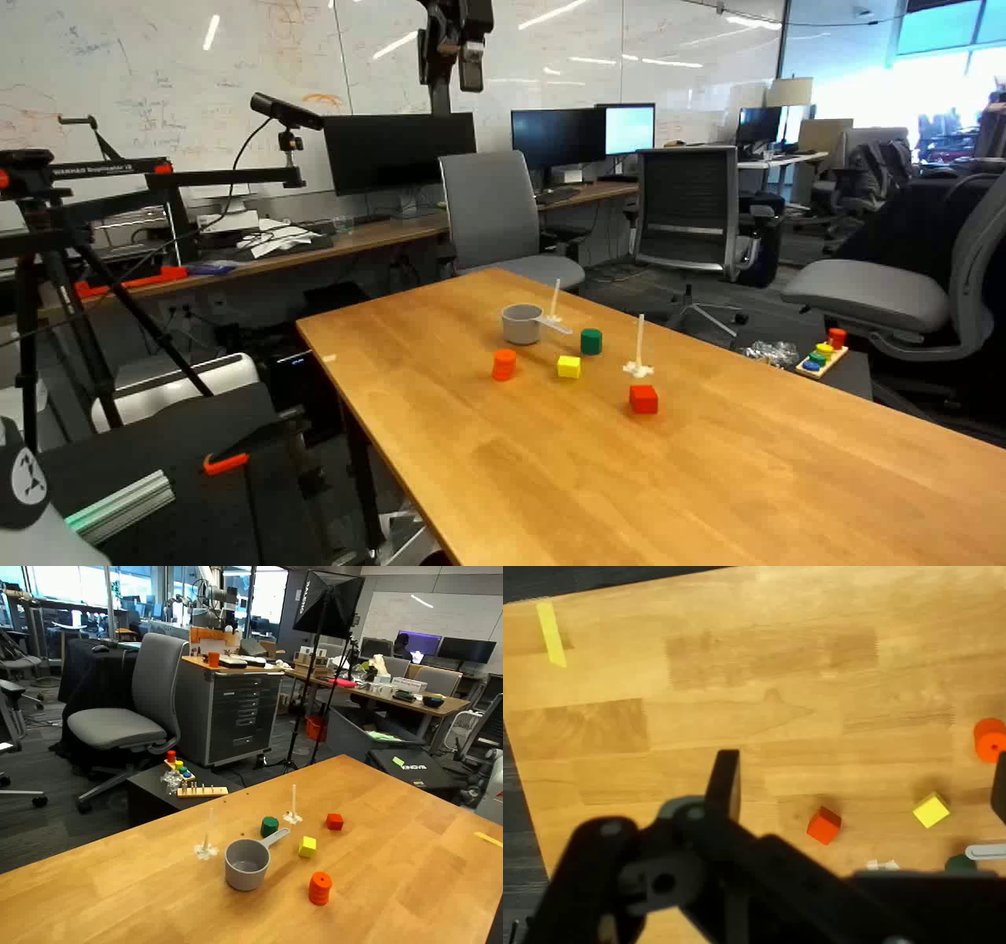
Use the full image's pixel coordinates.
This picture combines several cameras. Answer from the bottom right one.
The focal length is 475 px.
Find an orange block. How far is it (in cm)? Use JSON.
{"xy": [824, 826], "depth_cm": 60.4}
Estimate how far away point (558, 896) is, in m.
0.087
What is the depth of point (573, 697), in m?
0.670
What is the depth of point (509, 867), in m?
1.759
